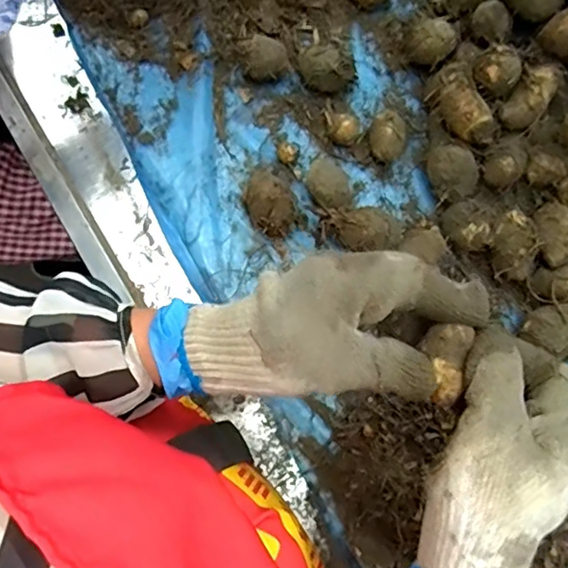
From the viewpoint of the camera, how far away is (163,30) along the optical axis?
0.535m

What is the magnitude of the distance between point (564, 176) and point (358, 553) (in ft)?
1.161

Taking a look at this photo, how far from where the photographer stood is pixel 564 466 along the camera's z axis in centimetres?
27.0

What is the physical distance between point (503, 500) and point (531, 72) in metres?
0.359

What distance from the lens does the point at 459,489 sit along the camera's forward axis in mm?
272

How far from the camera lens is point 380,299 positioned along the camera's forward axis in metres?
0.287

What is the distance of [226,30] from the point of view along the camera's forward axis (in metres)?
0.532

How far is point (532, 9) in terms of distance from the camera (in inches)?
17.90

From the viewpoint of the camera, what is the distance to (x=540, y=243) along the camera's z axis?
0.454 m

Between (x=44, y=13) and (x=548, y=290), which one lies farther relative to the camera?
(x=44, y=13)

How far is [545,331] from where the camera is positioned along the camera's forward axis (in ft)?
1.460

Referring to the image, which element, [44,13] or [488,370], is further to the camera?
[44,13]

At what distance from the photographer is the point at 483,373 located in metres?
0.294

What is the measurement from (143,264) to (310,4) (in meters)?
0.293

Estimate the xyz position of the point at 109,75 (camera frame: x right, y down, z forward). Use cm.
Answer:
(-16.4, -19.7, 52.8)

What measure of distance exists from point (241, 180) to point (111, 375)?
0.856 ft

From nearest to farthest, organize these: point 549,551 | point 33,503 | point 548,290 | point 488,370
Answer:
point 33,503 → point 488,370 → point 549,551 → point 548,290

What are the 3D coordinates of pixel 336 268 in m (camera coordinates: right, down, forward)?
(0.027, -0.008, 0.287)

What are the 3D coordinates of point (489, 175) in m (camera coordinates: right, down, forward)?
(0.178, -0.093, 0.485)

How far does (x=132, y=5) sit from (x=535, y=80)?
1.220ft

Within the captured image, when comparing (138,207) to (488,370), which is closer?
(488,370)

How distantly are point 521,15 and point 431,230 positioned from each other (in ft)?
0.632

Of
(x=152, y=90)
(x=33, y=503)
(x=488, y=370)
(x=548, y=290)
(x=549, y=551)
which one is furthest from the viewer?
(x=152, y=90)
